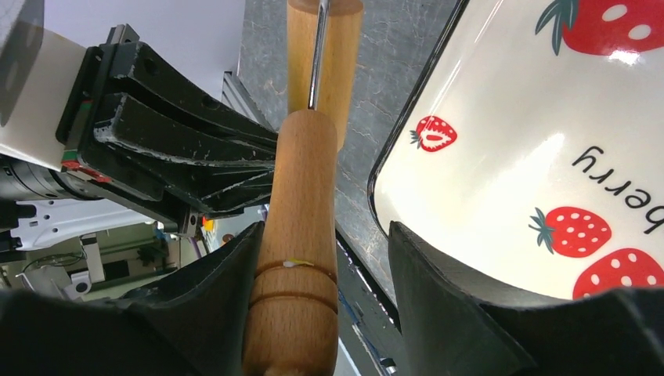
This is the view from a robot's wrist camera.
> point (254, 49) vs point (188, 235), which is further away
Point (254, 49).
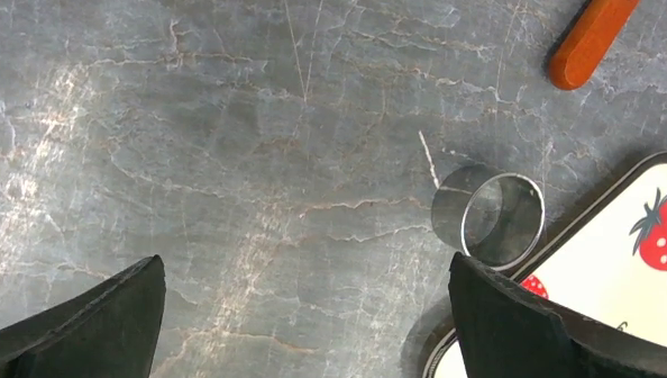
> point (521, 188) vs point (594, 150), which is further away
Point (594, 150).
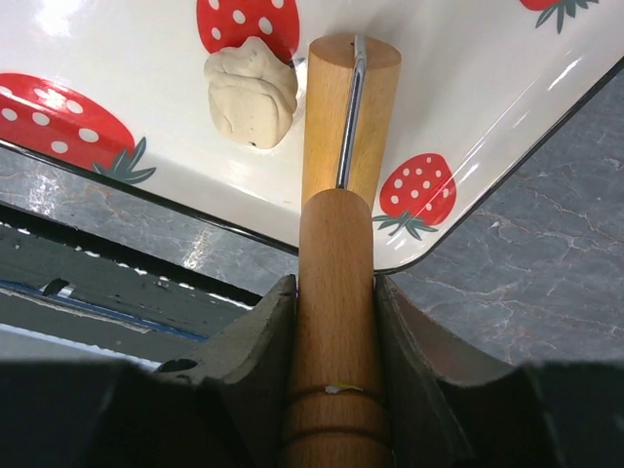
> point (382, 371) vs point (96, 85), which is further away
Point (96, 85).
